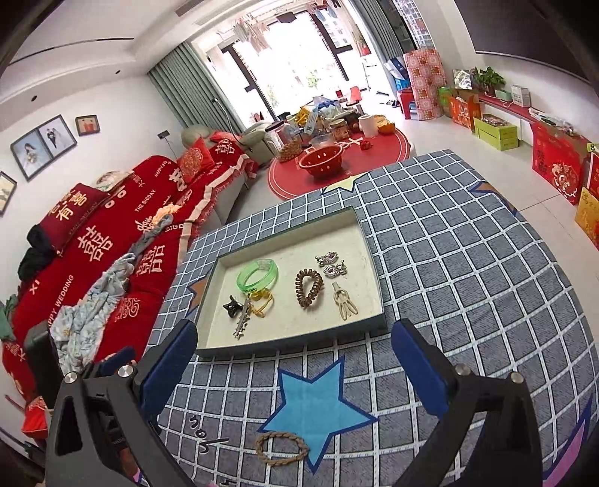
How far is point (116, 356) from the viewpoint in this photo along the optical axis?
0.196 meters

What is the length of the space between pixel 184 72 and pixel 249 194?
2355mm

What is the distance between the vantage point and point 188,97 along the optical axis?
2.575 m

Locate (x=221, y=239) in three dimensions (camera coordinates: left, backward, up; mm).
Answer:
(194, -601, 46)

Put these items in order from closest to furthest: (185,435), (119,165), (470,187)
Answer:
(185,435)
(470,187)
(119,165)

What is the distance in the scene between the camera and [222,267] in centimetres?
46.7

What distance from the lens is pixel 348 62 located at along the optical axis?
3.229 m

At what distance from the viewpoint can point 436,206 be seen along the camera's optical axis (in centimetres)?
32.6

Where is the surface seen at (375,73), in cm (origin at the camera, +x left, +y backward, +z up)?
(-144.8, -291.1, 319.6)

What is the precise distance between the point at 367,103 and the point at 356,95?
45.9 centimetres

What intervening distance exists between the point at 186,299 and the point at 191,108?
346.0cm

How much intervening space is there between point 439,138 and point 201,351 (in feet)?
7.112

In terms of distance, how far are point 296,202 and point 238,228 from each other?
0.168m

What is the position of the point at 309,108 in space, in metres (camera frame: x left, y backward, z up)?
(-0.114, -1.412, 1.061)

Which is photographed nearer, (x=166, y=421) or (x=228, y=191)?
(x=166, y=421)

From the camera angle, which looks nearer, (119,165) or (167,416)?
(167,416)

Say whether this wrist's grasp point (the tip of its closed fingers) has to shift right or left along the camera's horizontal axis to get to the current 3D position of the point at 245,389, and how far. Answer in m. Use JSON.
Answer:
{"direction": "left", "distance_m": 0.065}

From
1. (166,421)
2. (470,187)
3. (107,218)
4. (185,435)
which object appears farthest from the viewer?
(107,218)

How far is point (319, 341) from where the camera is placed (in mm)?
271

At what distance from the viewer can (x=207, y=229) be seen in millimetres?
1432

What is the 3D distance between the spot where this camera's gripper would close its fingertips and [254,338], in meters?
0.212

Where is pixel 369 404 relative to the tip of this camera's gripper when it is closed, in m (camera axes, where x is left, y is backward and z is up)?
(-0.077, -0.062, -0.115)

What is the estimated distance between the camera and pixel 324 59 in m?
3.237

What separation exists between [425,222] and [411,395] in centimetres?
25.5

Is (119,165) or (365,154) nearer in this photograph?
(365,154)

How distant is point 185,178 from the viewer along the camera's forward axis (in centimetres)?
209.4

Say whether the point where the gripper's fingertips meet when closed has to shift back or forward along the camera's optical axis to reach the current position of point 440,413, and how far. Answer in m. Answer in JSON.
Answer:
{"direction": "back", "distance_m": 0.077}
